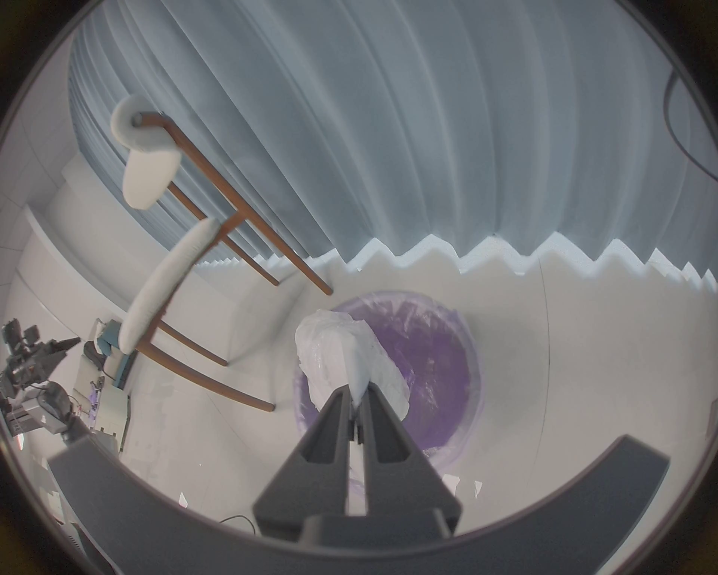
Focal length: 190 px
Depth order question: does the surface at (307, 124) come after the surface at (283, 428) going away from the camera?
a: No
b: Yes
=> a: No
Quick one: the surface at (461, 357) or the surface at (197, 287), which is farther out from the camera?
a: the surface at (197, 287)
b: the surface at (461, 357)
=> a: the surface at (197, 287)
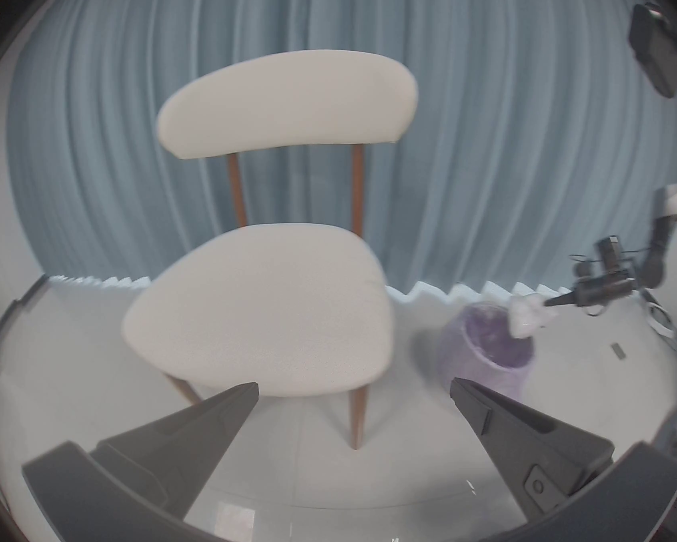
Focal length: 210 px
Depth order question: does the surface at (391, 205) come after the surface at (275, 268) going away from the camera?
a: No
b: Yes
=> b: Yes
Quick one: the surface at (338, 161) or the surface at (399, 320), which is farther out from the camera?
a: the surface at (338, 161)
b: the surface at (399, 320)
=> b: the surface at (399, 320)
